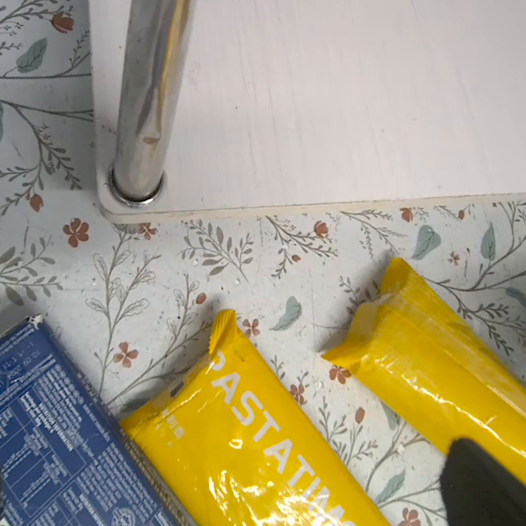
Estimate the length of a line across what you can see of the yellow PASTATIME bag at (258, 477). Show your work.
Real size ~ 8.1 cm
Opposite edges: (199, 524), (318, 432)
Apparent size = sqrt((318 - 199)**2 + (524 - 432)**2) = 150 px
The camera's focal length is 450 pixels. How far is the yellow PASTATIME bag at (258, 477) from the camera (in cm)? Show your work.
Depth = focal length * real size / apparent size = 450 * 8.1 / 150 = 24.3 cm
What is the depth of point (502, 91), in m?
0.336
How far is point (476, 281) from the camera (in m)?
0.359
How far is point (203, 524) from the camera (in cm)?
24.8
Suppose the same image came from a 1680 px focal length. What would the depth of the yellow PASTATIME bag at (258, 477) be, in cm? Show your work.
Depth = focal length * real size / apparent size = 1680 * 8.1 / 150 = 90.7 cm
